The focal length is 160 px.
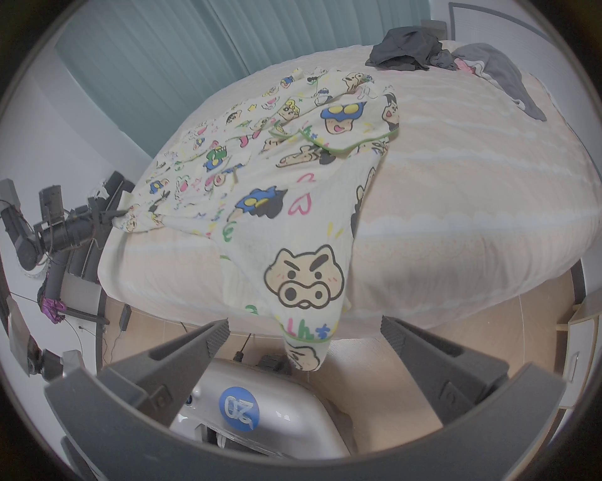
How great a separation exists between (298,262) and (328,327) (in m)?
0.04

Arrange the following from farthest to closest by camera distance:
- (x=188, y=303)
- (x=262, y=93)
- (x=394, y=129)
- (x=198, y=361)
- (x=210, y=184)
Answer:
(x=262, y=93), (x=210, y=184), (x=188, y=303), (x=394, y=129), (x=198, y=361)

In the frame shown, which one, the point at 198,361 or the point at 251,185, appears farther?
the point at 251,185

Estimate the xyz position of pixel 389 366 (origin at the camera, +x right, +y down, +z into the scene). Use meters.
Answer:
(0.264, 0.373, 0.369)

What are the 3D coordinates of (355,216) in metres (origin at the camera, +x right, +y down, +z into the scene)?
(0.039, -0.017, 0.111)

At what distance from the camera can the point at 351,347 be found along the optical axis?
0.44m

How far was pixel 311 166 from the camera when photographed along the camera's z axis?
14.3cm

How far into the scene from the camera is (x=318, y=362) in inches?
3.65

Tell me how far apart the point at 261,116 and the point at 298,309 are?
0.33m

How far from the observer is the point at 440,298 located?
0.311ft

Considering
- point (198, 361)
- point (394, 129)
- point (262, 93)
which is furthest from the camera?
point (262, 93)

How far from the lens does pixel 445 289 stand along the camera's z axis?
0.09m

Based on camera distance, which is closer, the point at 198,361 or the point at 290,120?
the point at 198,361

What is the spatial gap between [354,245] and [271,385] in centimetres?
30.3

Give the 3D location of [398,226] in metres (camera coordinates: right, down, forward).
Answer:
(0.073, -0.010, 0.109)

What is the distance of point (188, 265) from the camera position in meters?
0.16

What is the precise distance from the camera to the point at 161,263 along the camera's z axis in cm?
18.1

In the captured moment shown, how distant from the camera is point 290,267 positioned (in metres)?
0.11

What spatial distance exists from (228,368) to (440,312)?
38.7cm

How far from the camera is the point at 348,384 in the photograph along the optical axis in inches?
14.79

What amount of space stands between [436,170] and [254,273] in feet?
0.59

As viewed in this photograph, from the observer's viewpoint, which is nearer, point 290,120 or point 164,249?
point 164,249

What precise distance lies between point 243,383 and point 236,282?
267 mm
